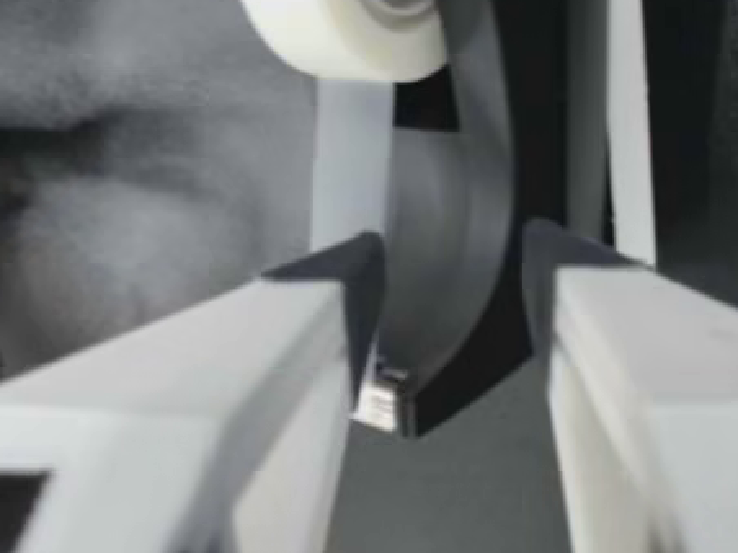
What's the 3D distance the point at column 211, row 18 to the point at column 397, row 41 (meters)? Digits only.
0.118

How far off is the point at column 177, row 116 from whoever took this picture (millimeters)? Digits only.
319

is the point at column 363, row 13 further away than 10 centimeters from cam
Yes.

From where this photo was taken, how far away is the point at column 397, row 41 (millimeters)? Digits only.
189

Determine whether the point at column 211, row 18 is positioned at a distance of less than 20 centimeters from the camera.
No.

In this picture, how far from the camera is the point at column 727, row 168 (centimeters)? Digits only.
20.5

